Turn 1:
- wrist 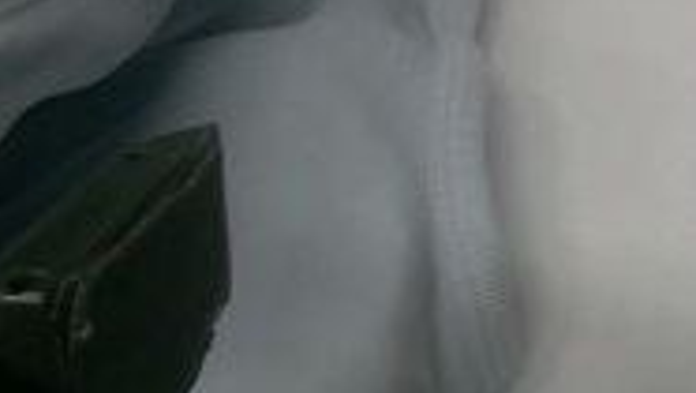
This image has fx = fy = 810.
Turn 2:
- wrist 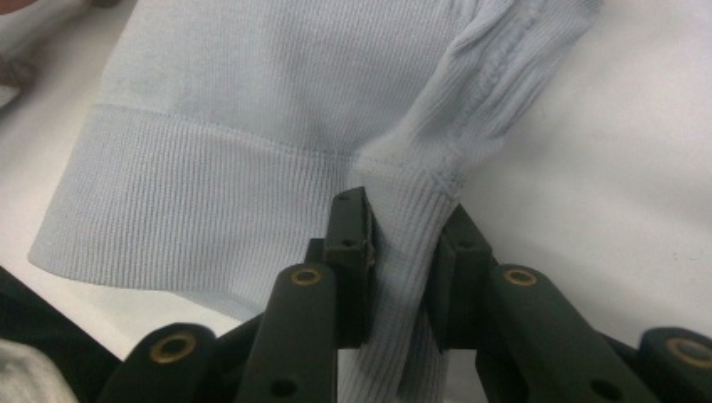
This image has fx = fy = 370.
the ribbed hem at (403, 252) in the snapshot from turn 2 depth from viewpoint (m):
0.085
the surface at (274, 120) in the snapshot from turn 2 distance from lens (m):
0.127
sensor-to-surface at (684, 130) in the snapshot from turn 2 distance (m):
0.117
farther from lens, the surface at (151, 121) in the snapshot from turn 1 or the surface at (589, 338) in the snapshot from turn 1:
surface at (151, 121) in the snapshot from turn 1
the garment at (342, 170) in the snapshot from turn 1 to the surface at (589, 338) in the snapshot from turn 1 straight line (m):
0.070
